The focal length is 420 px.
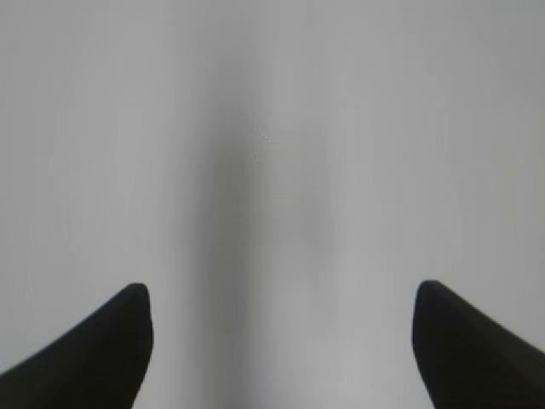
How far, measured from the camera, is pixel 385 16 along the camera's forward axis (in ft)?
1.339

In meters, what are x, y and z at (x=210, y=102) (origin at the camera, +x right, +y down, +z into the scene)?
(-0.060, -0.086, 0.408)

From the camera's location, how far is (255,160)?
0.395 metres

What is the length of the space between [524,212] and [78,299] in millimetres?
406

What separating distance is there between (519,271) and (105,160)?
1.272 ft

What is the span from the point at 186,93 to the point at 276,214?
149 mm

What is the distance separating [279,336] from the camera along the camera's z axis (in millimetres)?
368

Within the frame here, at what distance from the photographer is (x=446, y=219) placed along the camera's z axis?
373 mm

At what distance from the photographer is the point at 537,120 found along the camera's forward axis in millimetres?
381

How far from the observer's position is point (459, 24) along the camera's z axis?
0.401m

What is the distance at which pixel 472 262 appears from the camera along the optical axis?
0.366 metres

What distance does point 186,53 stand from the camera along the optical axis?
41.9 cm

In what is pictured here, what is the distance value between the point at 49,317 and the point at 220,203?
0.611 ft

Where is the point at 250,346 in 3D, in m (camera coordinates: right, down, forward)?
(-0.019, 0.136, 0.369)

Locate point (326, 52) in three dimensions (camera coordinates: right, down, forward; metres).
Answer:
(0.052, -0.134, 0.407)

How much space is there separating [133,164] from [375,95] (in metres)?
0.240

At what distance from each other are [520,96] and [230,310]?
1.072ft

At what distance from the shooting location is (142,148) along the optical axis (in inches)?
15.98
